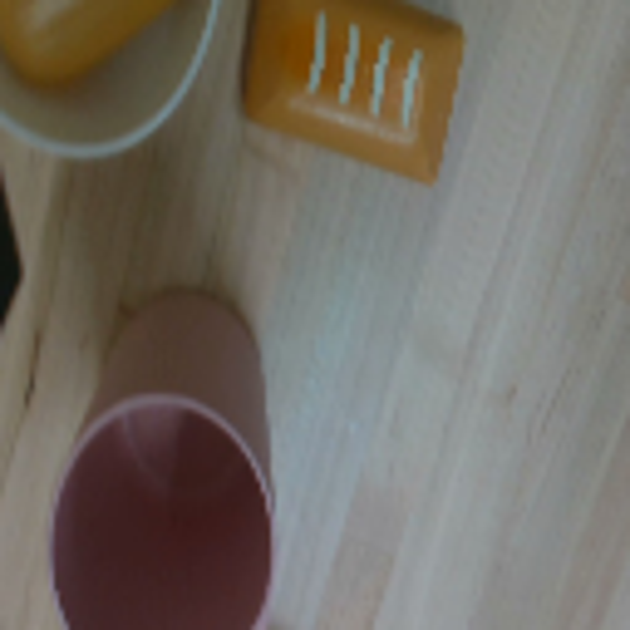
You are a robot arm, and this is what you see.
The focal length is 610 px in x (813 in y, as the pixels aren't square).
Q: Give me the range from the camera to the small white bowl at (130, 100).
1. 6.0 inches 2. 3.9 inches 3. 9.3 inches 4. 14.3 inches
A: 3
Q: Give the range difference of the pink cup at (169, 479) relative to the spot at (342, 76).
1. 1.0 inches 2. 1.9 inches 3. 3.8 inches
A: 2
Q: Of the spot at (602, 514) and the bread at (356, 81), which lies nearer to the camera?
1. the bread at (356, 81) 2. the spot at (602, 514)
A: 1
Q: I want to know how far the pink cup at (169, 479) is from the spot at (159, 415).
A: 1.0 inches.
Q: I'm wondering how far the spot at (263, 563) is from the bread at (356, 81).
1. 1.8 inches 2. 3.3 inches 3. 6.0 inches 4. 11.1 inches
A: 3
Q: Camera distance of the spot at (159, 415)?
1. 7.5 inches 2. 18.9 inches 3. 11.9 inches 4. 30.0 inches
A: 3
Q: From the spot at (342, 76), how far is the small white bowl at (130, 100)?
1. 1.7 inches 2. 3.4 inches 3. 2.4 inches 4. 1.2 inches
A: 2
Q: I want to know how far the spot at (22, 465) is from the camera.
1. 12.1 inches 2. 23.5 inches
A: 1
